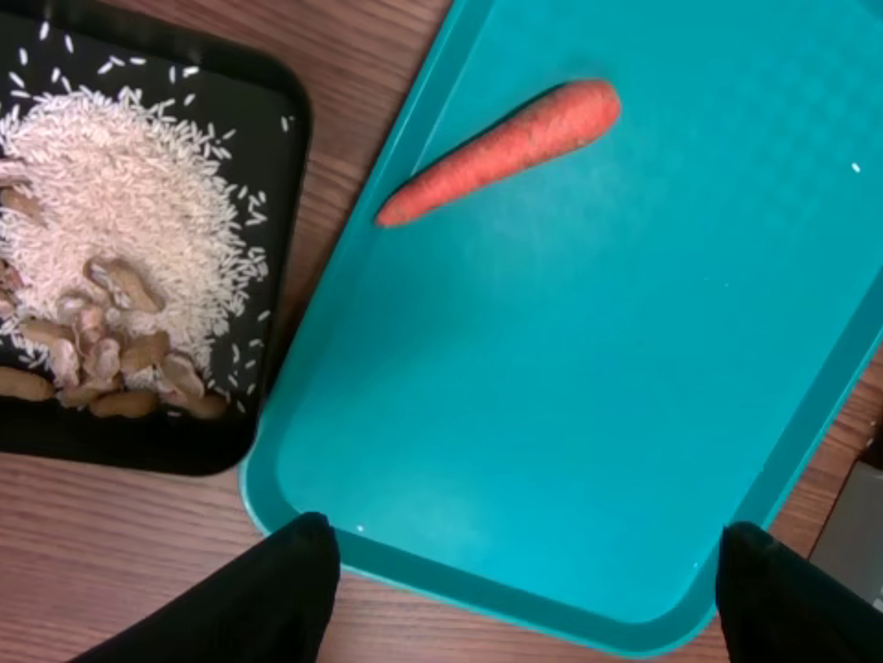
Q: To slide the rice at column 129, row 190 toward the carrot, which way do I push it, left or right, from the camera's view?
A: right
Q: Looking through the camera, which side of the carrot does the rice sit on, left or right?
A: left
